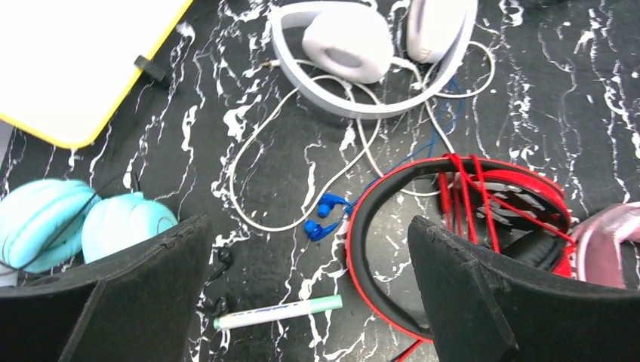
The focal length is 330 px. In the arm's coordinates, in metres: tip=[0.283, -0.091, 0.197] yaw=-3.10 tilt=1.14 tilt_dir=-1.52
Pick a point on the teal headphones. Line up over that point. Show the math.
Teal headphones: pixel (54, 209)
Going straight down, the gripper lands at: (315, 249)
Gap right in the picture ≈ -0.222 m
Gap up in the picture ≈ 0.028 m
Picture right, in the arm's axes = (cos(yaw), sin(yaw)) = (cos(-3.10), sin(-3.10)) = (-0.999, -0.042)
Picture up, in the arm's axes = (-sin(yaw), cos(yaw)) = (0.042, -0.999)
Move = gap right × picture right + gap up × picture up = -0.222 × (-0.999, -0.042) + 0.028 × (0.042, -0.999) = (0.223, -0.019) m
New position = tip + move = (0.283, -0.091) + (0.223, -0.019) = (0.506, -0.110) m
Distance to move = √(0.223² + (-0.019)²) = 0.224 m
Lined up to begin with (within 0.02 m)? 0.224 ≥ 0.02, so no
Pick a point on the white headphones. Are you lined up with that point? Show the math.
White headphones: pixel (347, 45)
Going straight down, the gripper lands at: (315, 249)
Gap right in the picture ≈ 0.031 m
Gap up in the picture ≈ 0.181 m
Picture right, in the arm's axes = (cos(yaw), sin(yaw)) = (cos(-3.10), sin(-3.10)) = (-0.999, -0.042)
Picture up, in the arm's axes = (-sin(yaw), cos(yaw)) = (0.042, -0.999)
Move = gap right × picture right + gap up × picture up = 0.031 × (-0.999, -0.042) + 0.181 × (0.042, -0.999) = (-0.023, -0.182) m
New position = tip + move = (0.283, -0.091) + (-0.023, -0.182) = (0.260, -0.273) m
Distance to move = √((-0.023)² + (-0.182)²) = 0.183 m
Lined up (within 0.02 m)? 0.183 ≥ 0.02, so no
